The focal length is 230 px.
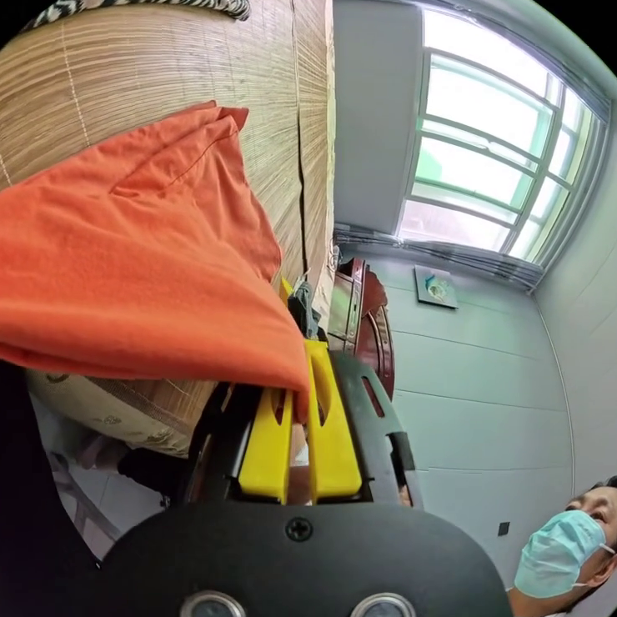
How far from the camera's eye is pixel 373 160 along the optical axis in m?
2.02

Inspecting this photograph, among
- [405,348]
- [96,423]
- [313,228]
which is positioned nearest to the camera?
[96,423]

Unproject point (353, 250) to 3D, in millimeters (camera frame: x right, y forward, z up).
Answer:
(524, 2745, 690)

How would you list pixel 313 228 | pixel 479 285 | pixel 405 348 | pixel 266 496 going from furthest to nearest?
pixel 479 285, pixel 405 348, pixel 313 228, pixel 266 496

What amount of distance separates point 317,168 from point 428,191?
1847 millimetres

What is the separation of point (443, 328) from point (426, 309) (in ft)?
0.87

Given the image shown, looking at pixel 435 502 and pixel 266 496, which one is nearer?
pixel 266 496

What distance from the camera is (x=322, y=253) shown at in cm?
150.9

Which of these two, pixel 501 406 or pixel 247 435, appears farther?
pixel 501 406

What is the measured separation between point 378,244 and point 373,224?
241 mm

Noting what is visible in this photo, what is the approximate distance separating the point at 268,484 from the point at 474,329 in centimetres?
272.9

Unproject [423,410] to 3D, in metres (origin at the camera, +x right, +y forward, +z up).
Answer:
(0.939, 1.651, -0.788)

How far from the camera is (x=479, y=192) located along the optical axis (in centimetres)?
200.2

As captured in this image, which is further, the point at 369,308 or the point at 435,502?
the point at 369,308

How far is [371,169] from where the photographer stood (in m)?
2.09

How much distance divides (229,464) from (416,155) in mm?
2606

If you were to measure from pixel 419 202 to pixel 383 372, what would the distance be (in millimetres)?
1839

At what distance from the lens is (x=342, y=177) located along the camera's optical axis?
2.19 metres

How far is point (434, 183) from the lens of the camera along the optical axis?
210.6 cm

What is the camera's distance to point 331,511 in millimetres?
42

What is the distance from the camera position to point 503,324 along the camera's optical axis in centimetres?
218.3

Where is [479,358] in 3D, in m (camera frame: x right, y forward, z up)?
(1.686, 1.937, -0.420)

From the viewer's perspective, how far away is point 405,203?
2.32m
